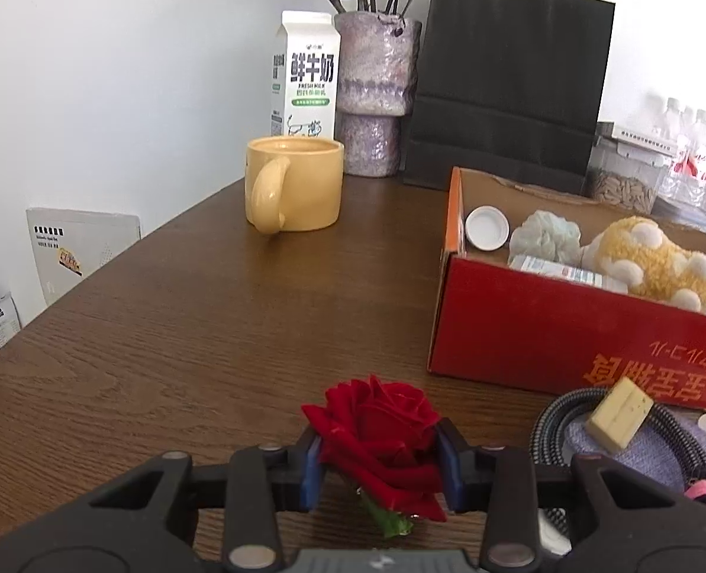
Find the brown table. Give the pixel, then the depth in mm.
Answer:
[179,338], 251 mm

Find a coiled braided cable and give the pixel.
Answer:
[557,433]

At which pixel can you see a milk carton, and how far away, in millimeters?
[306,75], 522 millimeters

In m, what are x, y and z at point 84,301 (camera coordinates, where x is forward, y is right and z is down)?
(0.281, -0.196, 0.008)

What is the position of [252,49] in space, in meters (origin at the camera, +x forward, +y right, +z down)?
(0.673, -0.177, -0.410)

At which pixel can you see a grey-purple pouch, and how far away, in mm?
(644, 453), 160 mm

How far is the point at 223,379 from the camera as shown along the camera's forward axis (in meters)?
0.223

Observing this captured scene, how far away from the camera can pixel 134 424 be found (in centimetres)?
18.7

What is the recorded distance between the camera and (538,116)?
0.530 metres

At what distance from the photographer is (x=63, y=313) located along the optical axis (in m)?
0.266

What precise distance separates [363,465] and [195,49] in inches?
31.61

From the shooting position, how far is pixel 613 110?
58.9 centimetres

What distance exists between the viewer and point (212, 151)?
0.770m

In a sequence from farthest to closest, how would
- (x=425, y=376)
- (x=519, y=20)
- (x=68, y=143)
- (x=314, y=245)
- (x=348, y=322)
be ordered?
(x=68, y=143)
(x=519, y=20)
(x=314, y=245)
(x=348, y=322)
(x=425, y=376)

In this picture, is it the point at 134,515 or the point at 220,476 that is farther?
the point at 220,476

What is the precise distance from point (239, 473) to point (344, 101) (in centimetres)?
56.7

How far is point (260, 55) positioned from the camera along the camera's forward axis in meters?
0.676

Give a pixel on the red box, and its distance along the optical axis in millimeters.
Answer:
[593, 338], 199 millimeters

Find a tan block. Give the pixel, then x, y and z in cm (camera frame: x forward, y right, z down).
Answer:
(619, 411), at (16.4, 11.8, 5.4)

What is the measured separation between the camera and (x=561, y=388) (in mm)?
219

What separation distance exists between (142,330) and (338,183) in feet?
0.787

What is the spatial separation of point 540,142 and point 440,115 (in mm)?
141

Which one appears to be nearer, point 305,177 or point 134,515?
point 134,515
